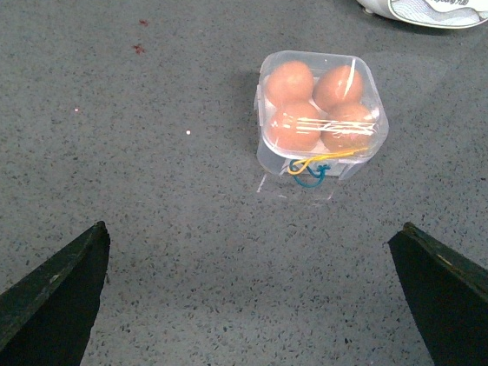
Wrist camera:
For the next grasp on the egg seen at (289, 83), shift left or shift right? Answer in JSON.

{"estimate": "right"}

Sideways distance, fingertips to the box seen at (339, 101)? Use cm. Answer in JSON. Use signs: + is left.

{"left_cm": -9.4}

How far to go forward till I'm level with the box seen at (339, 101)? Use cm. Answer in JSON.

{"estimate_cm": 20.1}

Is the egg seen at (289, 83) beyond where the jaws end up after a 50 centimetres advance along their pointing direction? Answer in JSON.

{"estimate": false}

